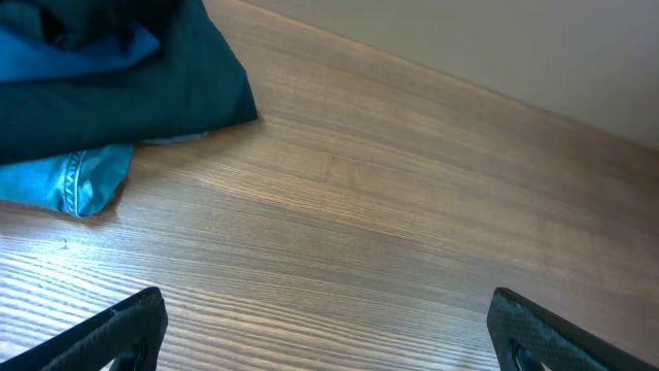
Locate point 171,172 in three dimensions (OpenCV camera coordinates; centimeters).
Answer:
(-19.1, -1.6, 40.1)

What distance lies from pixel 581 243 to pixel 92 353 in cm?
68.9

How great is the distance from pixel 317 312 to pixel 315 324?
12 mm

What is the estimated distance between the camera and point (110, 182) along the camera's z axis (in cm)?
35.8

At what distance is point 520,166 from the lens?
0.61 metres

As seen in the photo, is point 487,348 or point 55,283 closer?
point 55,283

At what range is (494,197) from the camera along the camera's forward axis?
55.0 centimetres

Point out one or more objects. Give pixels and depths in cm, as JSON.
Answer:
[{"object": "denim", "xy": [71, 180], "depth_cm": 31.0}, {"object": "black garment", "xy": [125, 83], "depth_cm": 33.7}]

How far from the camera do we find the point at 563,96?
26.88 inches

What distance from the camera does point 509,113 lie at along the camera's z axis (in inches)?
26.63

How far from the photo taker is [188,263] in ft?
1.18

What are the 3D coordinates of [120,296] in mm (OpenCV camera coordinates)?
(-205, 108, 324)

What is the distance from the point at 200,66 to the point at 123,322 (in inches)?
14.69

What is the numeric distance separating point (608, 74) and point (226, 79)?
0.69m

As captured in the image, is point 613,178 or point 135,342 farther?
point 613,178

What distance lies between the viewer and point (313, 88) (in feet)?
1.78

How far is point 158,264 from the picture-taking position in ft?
1.15

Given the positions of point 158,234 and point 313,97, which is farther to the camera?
point 313,97
